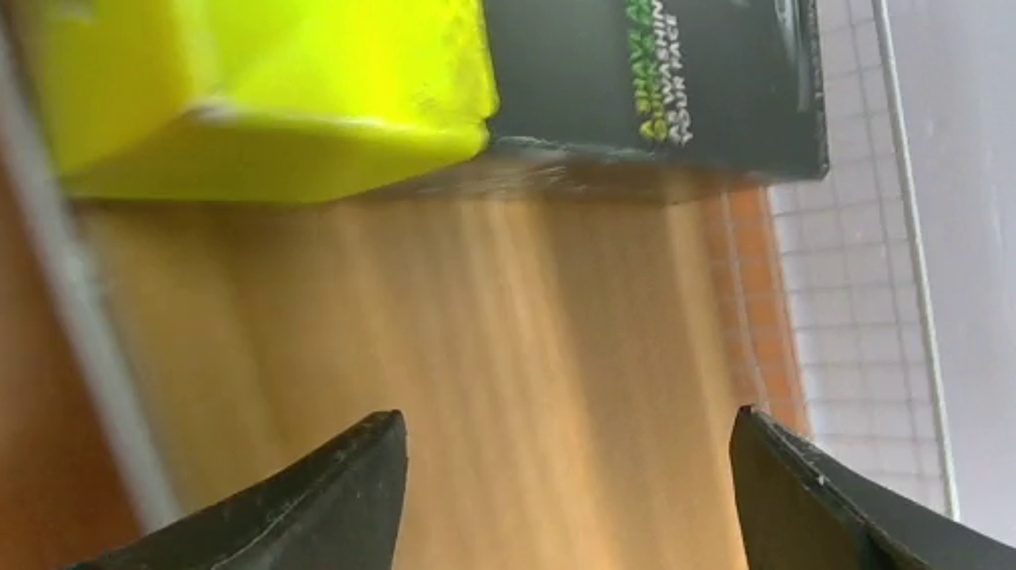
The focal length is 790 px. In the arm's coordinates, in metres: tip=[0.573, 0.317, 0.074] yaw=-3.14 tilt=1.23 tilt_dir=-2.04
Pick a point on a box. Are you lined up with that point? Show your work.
Box: at (262, 19)
Where the gripper would land, going straight down: (404, 428)
Error right in the image ≈ -0.071 m
Error up in the image ≈ 0.049 m
Image right, in the arm's axes = (cos(yaw), sin(yaw)) = (cos(-3.14), sin(-3.14)) = (-1.000, -0.002)
Image up, in the arm's axes = (-sin(yaw), cos(yaw)) = (0.002, -1.000)
Move = error right · image right + error up · image up = -0.071 · (-1.000, -0.002) + 0.049 · (0.002, -1.000) = (0.071, -0.049) m
Goal = tip + move = (0.573, 0.317) + (0.071, -0.049) = (0.644, 0.268) m
Distance to move = √(0.071² + (-0.049)²) = 0.086 m
Lined up (within 0.02 m)? 0.086 ≥ 0.02, so no
